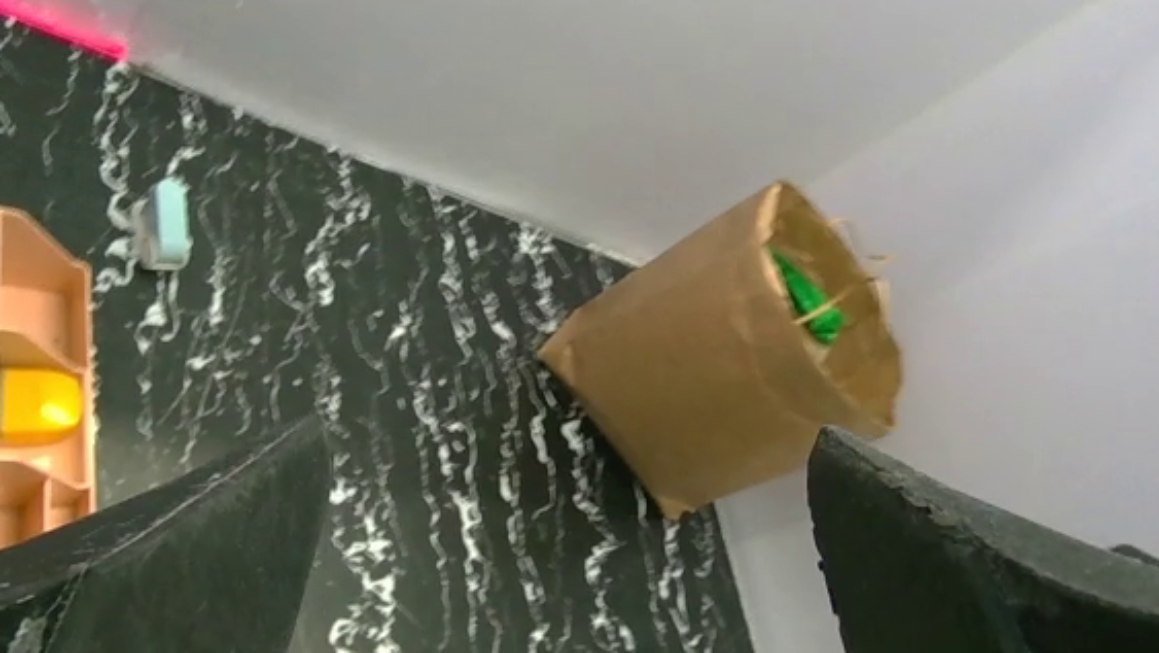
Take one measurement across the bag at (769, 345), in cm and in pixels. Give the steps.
Physical size ≈ 33.4 cm
Edges: (615, 446), (874, 277)
Apparent size = √((874 − 615)² + (446 − 277)²) = 309 px
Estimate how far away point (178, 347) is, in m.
0.62
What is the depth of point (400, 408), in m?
0.74
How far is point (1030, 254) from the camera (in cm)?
86.2
